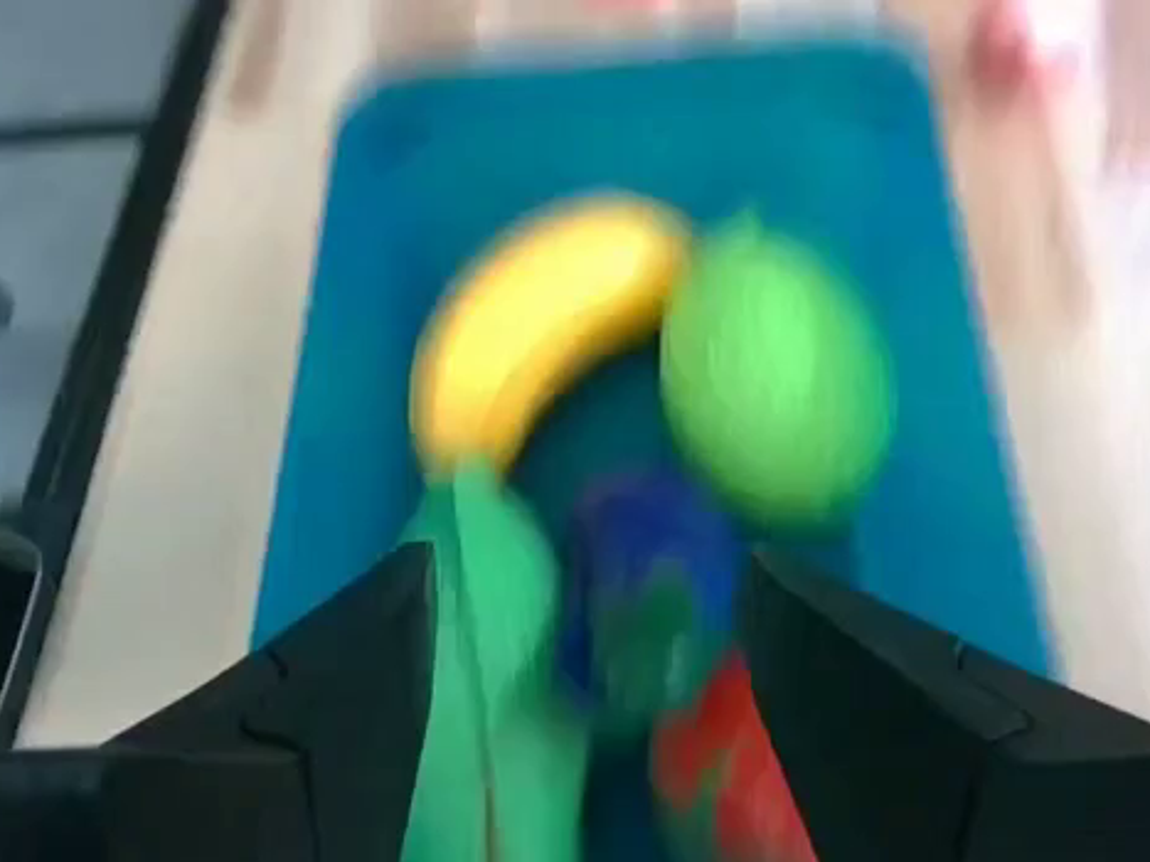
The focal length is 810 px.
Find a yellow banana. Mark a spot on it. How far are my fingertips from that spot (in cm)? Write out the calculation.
Where the fingertips would meet: at (607, 577), depth ≈ 10.9 cm
Yellow banana: at (552, 304), depth ≈ 18.3 cm
Forward = object depth - fingertip depth = 18.3 - 10.9 = 7.4 cm
Right of the fingertips ≈ -0.5 cm
Down from the fingertips ≈ -4.9 cm
Total distance = sqrt(forward^2 + right^2 + down^2) = sqrt(7.4^2 + (-0.5)^2 + (-4.9)^2) = 8.9 cm
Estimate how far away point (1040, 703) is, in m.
0.06
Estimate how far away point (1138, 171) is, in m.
0.22
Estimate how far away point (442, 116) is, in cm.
19.1
